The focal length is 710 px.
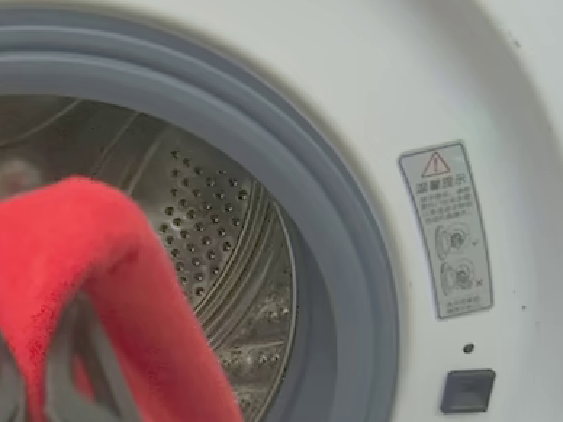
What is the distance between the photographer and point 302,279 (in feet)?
1.17

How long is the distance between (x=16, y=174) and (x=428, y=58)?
414 mm

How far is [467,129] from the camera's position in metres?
0.32

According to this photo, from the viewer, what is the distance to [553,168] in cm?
32.2

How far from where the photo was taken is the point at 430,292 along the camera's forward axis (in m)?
0.34

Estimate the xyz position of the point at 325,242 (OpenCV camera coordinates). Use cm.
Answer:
(1.6, 1.4, 31.4)

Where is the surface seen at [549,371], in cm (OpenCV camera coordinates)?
(11.5, 7.3, 36.3)

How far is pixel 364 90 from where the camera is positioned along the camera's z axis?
30.0 cm

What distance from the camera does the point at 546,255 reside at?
1.126 feet

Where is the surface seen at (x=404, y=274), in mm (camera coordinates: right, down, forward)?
(49, 28, 334)

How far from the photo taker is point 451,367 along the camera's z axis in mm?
358

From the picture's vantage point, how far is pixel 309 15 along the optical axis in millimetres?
282

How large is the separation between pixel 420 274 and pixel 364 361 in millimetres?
45

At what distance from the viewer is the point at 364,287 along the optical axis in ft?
1.07
